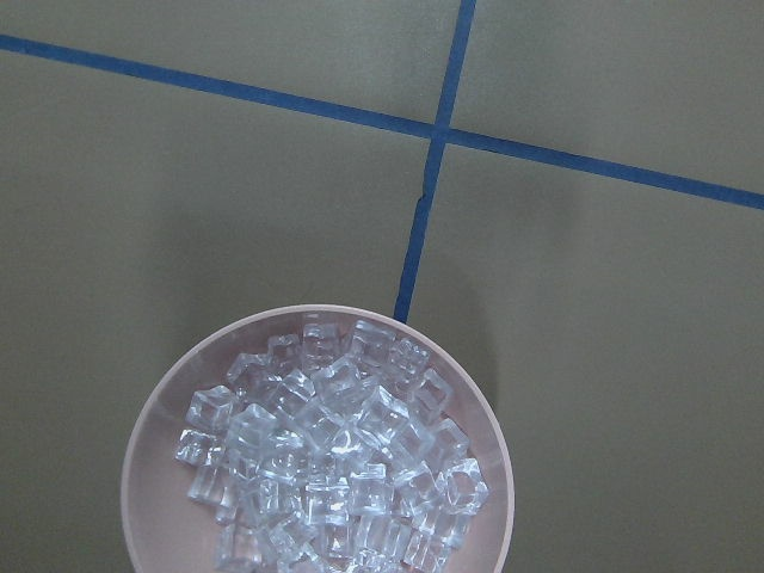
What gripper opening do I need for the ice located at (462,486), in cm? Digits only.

2.4

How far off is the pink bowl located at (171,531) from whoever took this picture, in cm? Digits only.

31.6

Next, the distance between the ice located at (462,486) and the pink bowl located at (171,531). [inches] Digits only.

6.7

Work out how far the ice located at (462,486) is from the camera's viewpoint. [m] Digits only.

0.322

